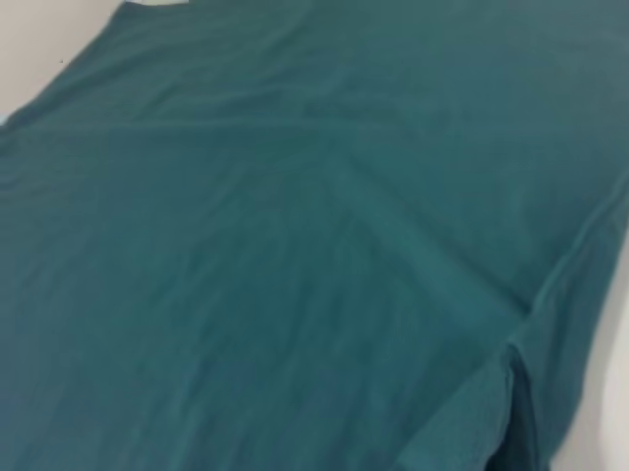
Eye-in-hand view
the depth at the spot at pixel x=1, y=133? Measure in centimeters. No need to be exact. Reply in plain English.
The spot at pixel x=1, y=133 has a depth from the camera of 52 cm.
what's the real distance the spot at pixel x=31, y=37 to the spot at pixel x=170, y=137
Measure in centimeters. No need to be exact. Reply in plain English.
distance from the spot at pixel x=31, y=37 to the spot at pixel x=170, y=137 is roughly 35 cm
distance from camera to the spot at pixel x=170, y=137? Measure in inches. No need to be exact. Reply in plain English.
The depth of the spot at pixel x=170, y=137 is 18 in.
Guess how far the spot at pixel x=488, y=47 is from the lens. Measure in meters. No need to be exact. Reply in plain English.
The spot at pixel x=488, y=47 is at a depth of 0.43 m.
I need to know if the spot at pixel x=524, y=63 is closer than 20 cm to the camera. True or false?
False.
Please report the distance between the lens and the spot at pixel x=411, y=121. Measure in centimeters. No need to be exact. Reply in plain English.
The spot at pixel x=411, y=121 has a depth from the camera of 39 cm.
